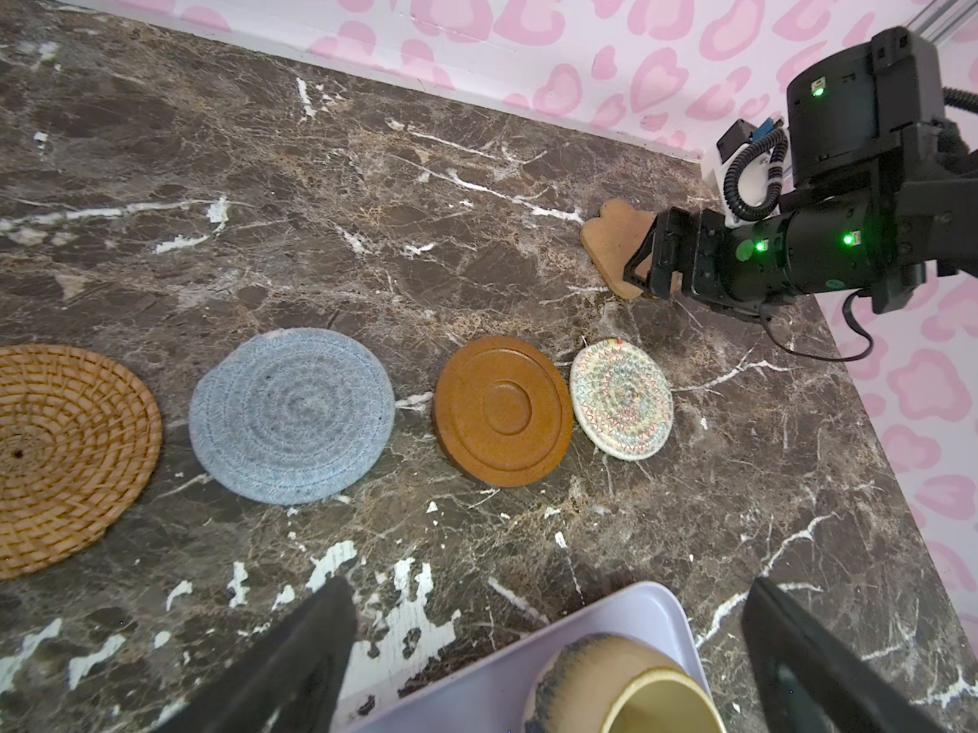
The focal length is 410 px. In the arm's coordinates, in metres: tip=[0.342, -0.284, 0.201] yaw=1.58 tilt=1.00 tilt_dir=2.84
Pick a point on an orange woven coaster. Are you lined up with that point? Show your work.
Orange woven coaster: at (65, 413)
Spot straight below the gripper: (404, 593)
Offset right in the picture ≈ -0.179 m
Offset up in the picture ≈ 0.079 m
Picture right, in the arm's axes = (cos(yaw), sin(yaw)) = (cos(1.58), sin(1.58)) = (-0.009, 1.000)
Picture up, in the arm's axes = (-sin(yaw), cos(yaw)) = (-1.000, -0.009)
Move = offset right · picture right + offset up · picture up = -0.179 · (-0.009, 1.000) + 0.079 · (-1.000, -0.009) = (-0.077, -0.180) m
Target = tip + move = (0.342, -0.284) + (-0.077, -0.180) = (0.265, -0.464) m
Length of the move = √((-0.077)² + (-0.180)²) = 0.196 m
Lined up (within 0.02 m)? 0.196 ≥ 0.02, so no
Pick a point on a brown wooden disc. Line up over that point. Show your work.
Brown wooden disc: at (501, 393)
Spot straight below the gripper: (404, 593)
Offset right in the picture ≈ 0.051 m
Offset up in the picture ≈ 0.127 m
Picture right, in the arm's axes = (cos(yaw), sin(yaw)) = (cos(1.58), sin(1.58)) = (-0.009, 1.000)
Picture up, in the arm's axes = (-sin(yaw), cos(yaw)) = (-1.000, -0.009)
Move = offset right · picture right + offset up · picture up = 0.051 · (-0.009, 1.000) + 0.127 · (-1.000, -0.009) = (-0.127, 0.050) m
Target = tip + move = (0.342, -0.284) + (-0.127, 0.050) = (0.215, -0.234) m
Length of the move = √((-0.127)² + 0.050²) = 0.136 m
Lined up before moving (within 0.02 m)? 0.136 ≥ 0.02, so no
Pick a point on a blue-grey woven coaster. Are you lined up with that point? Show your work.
Blue-grey woven coaster: at (293, 405)
Spot straight below the gripper: (404, 593)
Offset right in the picture ≈ -0.081 m
Offset up in the picture ≈ 0.097 m
Picture right, in the arm's axes = (cos(yaw), sin(yaw)) = (cos(1.58), sin(1.58)) = (-0.009, 1.000)
Picture up, in the arm's axes = (-sin(yaw), cos(yaw)) = (-1.000, -0.009)
Move = offset right · picture right + offset up · picture up = -0.081 · (-0.009, 1.000) + 0.097 · (-1.000, -0.009) = (-0.096, -0.082) m
Target = tip + move = (0.342, -0.284) + (-0.096, -0.082) = (0.246, -0.366) m
Length of the move = √((-0.096)² + (-0.082)²) = 0.126 m
Lined up (within 0.02 m)? 0.126 ≥ 0.02, so no
